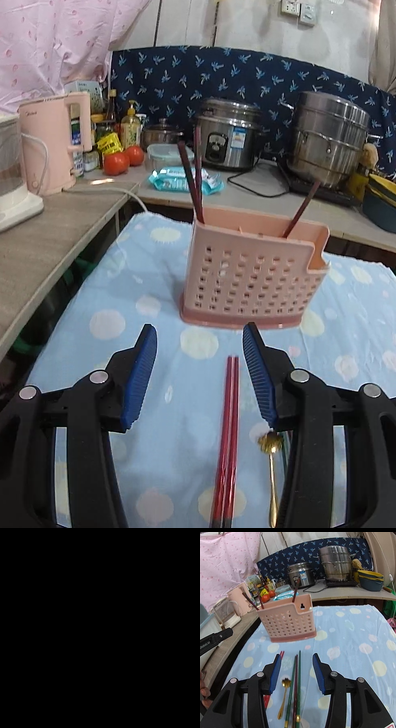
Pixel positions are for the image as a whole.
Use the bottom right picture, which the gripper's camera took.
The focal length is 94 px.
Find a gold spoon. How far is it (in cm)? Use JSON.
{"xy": [285, 691], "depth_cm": 21.3}
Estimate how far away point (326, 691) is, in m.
0.062
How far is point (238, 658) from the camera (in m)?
0.351
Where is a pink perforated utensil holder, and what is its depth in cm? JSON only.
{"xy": [288, 621], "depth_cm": 30.1}
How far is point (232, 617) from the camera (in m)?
0.554
